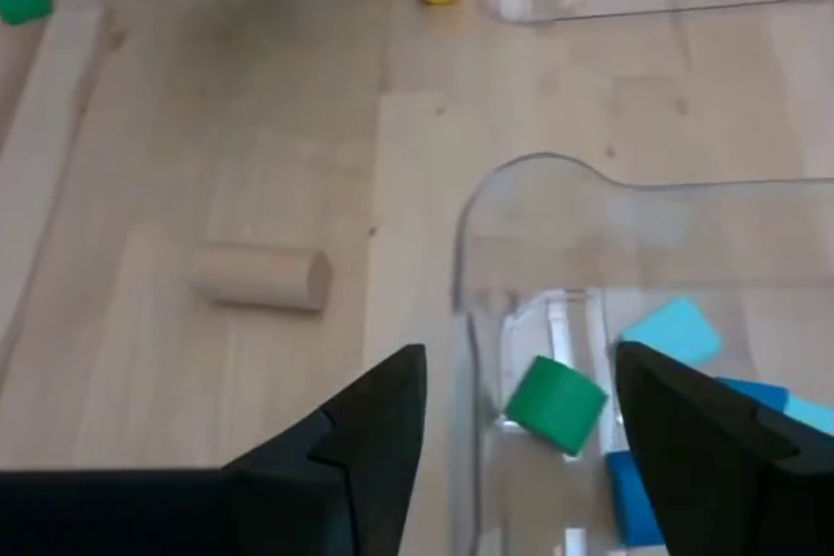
Operator: Find which of the green cube at 555,406 and the small blue block at 675,331 is closer to the robot's fingertips.
Robot: the green cube
